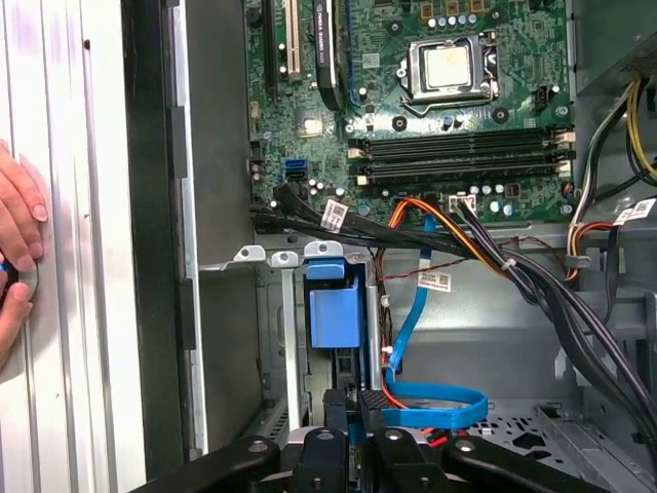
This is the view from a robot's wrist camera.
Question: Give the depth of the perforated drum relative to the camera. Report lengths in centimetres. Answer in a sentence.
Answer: The camera can't see the perforated drum from here.

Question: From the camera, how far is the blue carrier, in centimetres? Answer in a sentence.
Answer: In this image, the depth of the blue carrier is roughly 18.3 centimeters.

